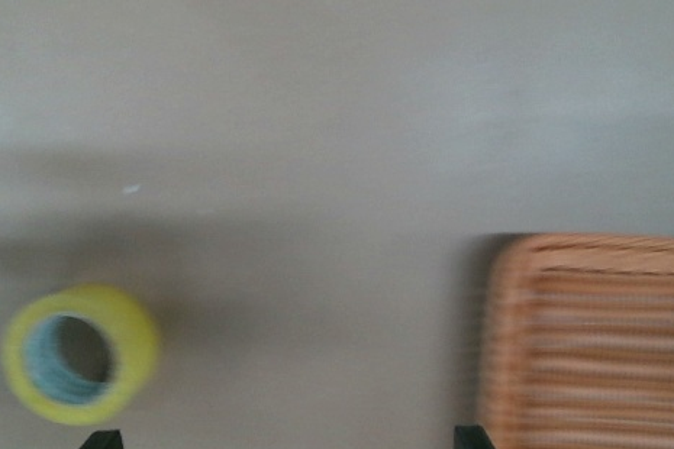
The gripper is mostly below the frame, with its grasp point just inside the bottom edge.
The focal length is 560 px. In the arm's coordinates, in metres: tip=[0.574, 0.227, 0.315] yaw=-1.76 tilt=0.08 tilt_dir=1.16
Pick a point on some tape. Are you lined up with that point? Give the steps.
Tape: at (73, 387)
Where the gripper would land: (337, 269)
Error right in the picture ≈ -0.222 m
Error up in the picture ≈ -0.094 m
Picture right, in the arm's axes = (cos(yaw), sin(yaw)) = (cos(-1.76), sin(-1.76)) = (-0.188, -0.982)
Picture up, in the arm's axes = (-sin(yaw), cos(yaw)) = (0.982, -0.188)
Move = error right · picture right + error up · picture up = -0.222 · (-0.188, -0.982) + (-0.094) · (0.982, -0.188) = (-0.051, 0.236) m
Target = tip + move = (0.574, 0.227) + (-0.051, 0.236) = (0.523, 0.463) m
Length of the move = √((-0.051)² + 0.236²) = 0.241 m
Lined up (within 0.02 m)? 0.241 ≥ 0.02, so no
